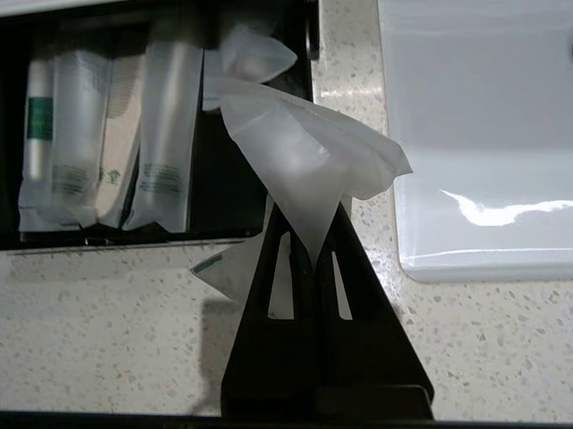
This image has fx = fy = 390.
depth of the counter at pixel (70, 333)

24.8 centimeters.

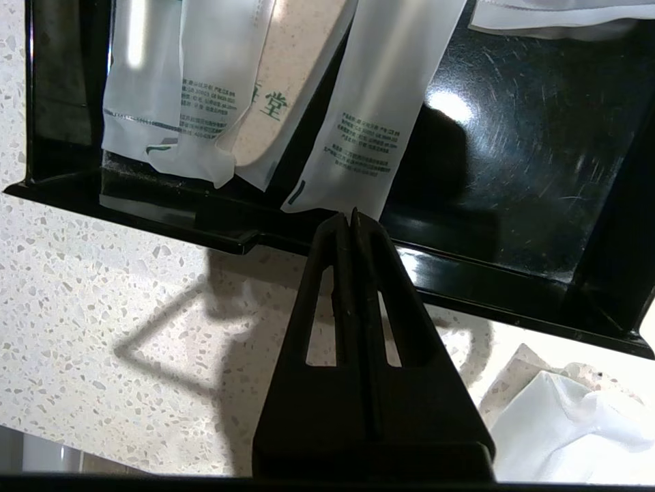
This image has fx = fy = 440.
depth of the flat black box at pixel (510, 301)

14.5 centimeters.

